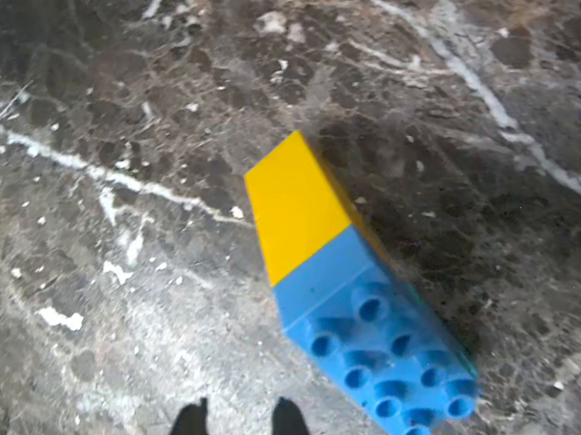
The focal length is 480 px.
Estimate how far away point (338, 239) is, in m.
0.144
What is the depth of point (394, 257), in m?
0.212
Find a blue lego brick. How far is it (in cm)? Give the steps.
Location: (357, 319)
Endpoints: (303, 263), (449, 417)
Size in the image = √((449 − 303)² + (417 − 263)²) = 212 px
Real size ≈ 6.2 cm
Distance = focal length × real size ÷ size in the image = 480 × 6.2 ÷ 212 = 14.0 cm
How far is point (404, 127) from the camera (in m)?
0.218
